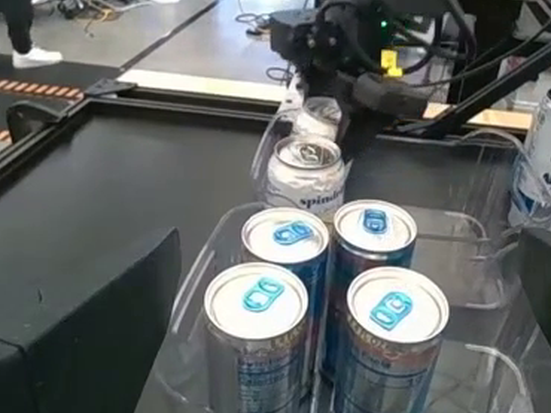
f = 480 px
Would the silver can at (396, 318) need a longer hook than the white can at (304, 169) to pull it in to the camera?
(a) yes
(b) no
=> (b)
From the camera's view, which side of the silver can at (396, 318) should I push, right or left, to slide it toward the white can at (304, 169)?
(a) right
(b) left
=> (a)
From the camera's perspective, is 'to the left of the silver can at (396, 318)' a wrong description of where the white can at (304, 169) is?
(a) yes
(b) no
=> (b)
Using the usual image convention with the origin at the top-left corner, which has a greater row index: the silver can at (396, 318) or the white can at (304, 169)?
(a) the silver can
(b) the white can
=> (a)
If you set aside whichever of the silver can at (396, 318) and the white can at (304, 169) is farther from the camera, is the silver can at (396, 318) what remains?
(a) no
(b) yes
=> (b)
